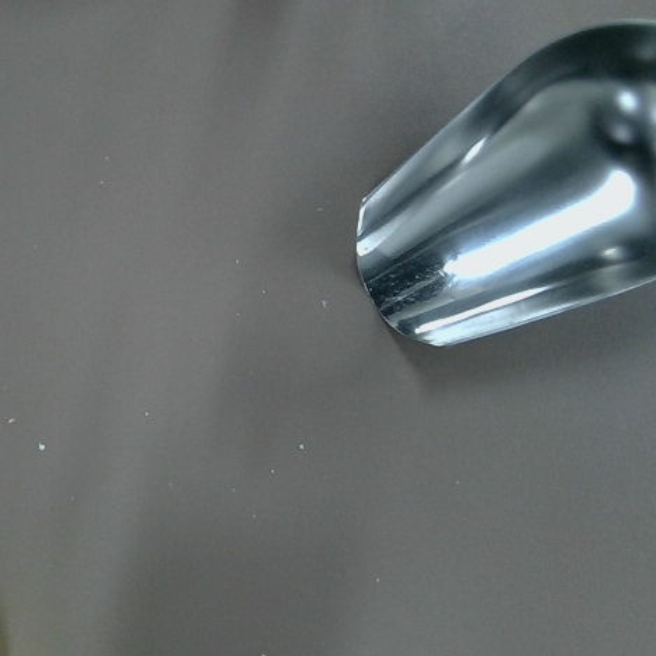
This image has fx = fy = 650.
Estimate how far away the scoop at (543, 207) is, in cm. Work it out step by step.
Actual size ≈ 9.2 cm
Endpoints: (502, 78), (575, 306)
Size in pixels = √((575 - 502)² + (306 - 78)²) = 239 px
Depth = focal length · actual size / size in pixels = 650 · 9.2 / 239 = 25.0 cm
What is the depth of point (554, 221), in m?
0.248
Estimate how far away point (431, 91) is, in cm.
28.7
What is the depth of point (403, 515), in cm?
26.4
